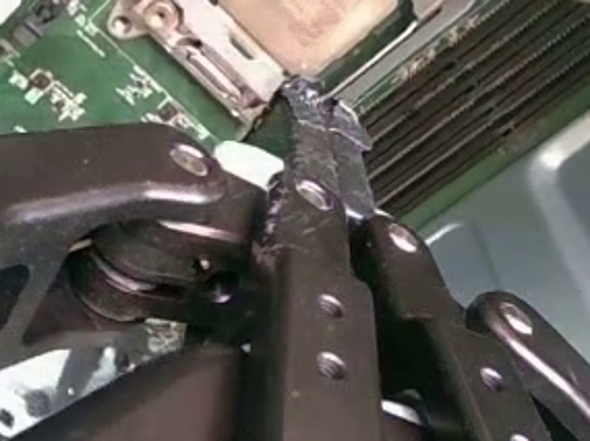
What's the distance to pixel (317, 214) from the camera position?
Options: 120 millimeters | 317 millimeters | 195 millimeters | 74 millimeters
120 millimeters

What's the camera's distance to pixel (338, 15)?
Options: 234 millimeters | 143 millimeters | 384 millimeters | 87 millimeters
234 millimeters

What distance is pixel (299, 357) from the camera at?
Options: 82 millimeters | 176 millimeters | 38 millimeters
82 millimeters

For this image, determine the depth of pixel (392, 83).
Options: 536 millimeters | 256 millimeters
256 millimeters

